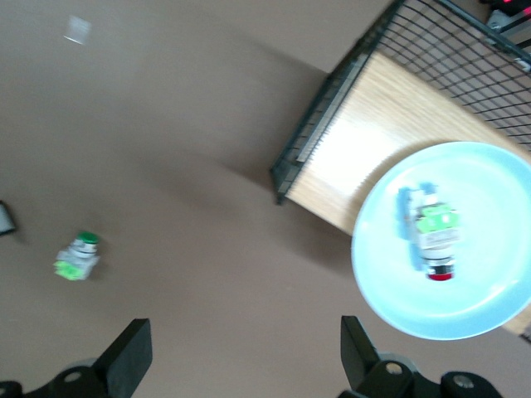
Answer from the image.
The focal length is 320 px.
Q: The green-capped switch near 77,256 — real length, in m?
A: I make the green-capped switch near 77,256 about 0.070 metres.
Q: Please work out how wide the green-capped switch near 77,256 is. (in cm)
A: Looks like 4.5 centimetres.
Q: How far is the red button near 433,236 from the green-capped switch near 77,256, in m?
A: Around 0.444 metres.
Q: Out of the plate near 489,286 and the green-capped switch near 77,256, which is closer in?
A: The plate sits closer.
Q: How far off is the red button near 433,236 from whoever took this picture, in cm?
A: Its depth is about 27.2 centimetres.
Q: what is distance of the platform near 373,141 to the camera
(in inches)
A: Looks like 11.3 inches.
